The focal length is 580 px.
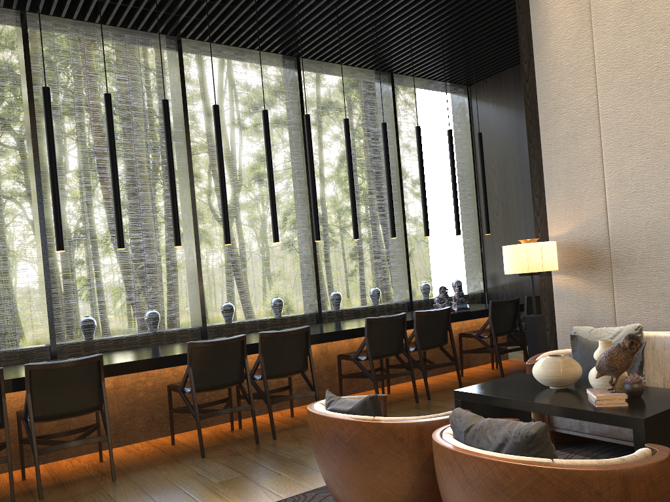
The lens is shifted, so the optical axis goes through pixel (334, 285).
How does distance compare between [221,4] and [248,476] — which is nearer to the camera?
[248,476]

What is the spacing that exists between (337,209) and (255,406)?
1840cm

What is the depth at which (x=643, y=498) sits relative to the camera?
166cm

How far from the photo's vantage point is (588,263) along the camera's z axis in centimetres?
414

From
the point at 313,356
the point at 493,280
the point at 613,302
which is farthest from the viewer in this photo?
the point at 493,280

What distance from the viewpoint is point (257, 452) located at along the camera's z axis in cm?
412

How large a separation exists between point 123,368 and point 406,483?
271 centimetres

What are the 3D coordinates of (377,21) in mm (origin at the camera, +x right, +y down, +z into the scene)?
(467, -2878, 6308)

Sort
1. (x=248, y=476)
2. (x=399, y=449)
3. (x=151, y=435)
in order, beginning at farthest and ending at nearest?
(x=151, y=435) > (x=248, y=476) > (x=399, y=449)

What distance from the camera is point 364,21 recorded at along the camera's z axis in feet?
20.8

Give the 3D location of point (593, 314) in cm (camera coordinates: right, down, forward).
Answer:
(185, 21, 415)

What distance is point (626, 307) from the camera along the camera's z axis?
3.94 m

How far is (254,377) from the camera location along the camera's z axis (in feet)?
15.2

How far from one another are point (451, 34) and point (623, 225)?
12.8 feet

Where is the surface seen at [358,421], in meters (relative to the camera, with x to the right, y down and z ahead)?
(0.10, 0.56, 2.39)

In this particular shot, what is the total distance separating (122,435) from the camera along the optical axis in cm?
462

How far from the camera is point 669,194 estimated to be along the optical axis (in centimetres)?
365

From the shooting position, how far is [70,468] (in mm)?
4117

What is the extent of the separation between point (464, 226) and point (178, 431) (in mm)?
5746

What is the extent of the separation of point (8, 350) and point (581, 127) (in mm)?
5177

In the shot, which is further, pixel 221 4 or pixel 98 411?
pixel 221 4

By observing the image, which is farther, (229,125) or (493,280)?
(493,280)

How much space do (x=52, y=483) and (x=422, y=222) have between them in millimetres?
5829
